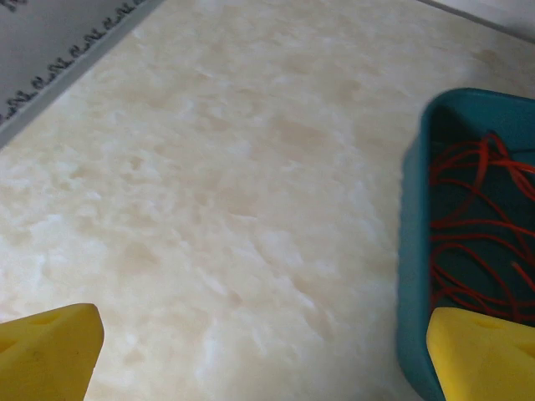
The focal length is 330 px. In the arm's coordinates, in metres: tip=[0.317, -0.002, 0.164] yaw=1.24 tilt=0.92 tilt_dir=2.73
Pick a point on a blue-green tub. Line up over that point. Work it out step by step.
Blue-green tub: at (411, 251)
Spot straight below the gripper: (240, 348)
Offset right in the image ≈ 0.111 m
Offset up in the image ≈ 0.060 m
Image right, in the arm's axes = (cos(yaw), sin(yaw)) = (cos(1.24), sin(1.24)) = (0.325, 0.946)
Image up, in the arm's axes = (-sin(yaw), cos(yaw)) = (-0.946, 0.325)
Move = offset right × image right + offset up × image up = 0.111 × (0.325, 0.946) + 0.060 × (-0.946, 0.325) = (-0.021, 0.125) m
New position = tip + move = (0.317, -0.002) + (-0.021, 0.125) = (0.296, 0.123) m
Length of the move = √((-0.021)² + 0.125²) = 0.127 m
Lined up to begin with (within 0.02 m)? 0.127 ≥ 0.02, so no
